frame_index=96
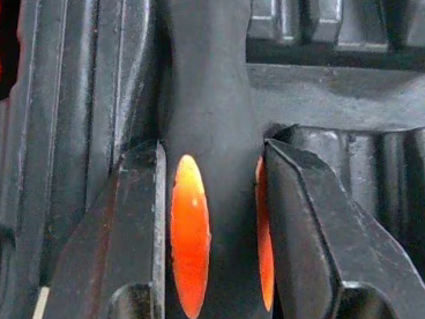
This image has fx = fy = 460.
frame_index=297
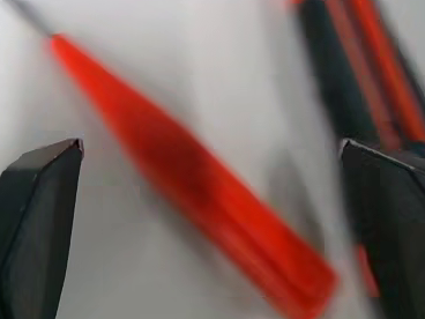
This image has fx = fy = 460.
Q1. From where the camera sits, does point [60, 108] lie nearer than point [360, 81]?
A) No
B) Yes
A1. B

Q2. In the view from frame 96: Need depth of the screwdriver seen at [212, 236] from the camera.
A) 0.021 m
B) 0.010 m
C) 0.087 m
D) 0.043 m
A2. C

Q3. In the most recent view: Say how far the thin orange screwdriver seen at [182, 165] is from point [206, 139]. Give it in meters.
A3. 0.012 m.

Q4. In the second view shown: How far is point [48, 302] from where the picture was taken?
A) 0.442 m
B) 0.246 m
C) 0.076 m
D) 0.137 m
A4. C

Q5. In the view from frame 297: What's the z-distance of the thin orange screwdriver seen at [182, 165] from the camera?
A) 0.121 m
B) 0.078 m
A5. A

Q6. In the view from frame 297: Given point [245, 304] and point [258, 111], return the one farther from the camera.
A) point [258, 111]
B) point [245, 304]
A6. A

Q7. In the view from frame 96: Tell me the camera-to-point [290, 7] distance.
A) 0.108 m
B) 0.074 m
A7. A

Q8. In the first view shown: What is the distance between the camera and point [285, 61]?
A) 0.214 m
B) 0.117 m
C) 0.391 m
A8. B

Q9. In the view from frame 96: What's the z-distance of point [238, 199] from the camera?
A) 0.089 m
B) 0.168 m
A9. A

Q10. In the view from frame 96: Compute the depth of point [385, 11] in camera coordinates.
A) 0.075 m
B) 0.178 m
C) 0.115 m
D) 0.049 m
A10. C

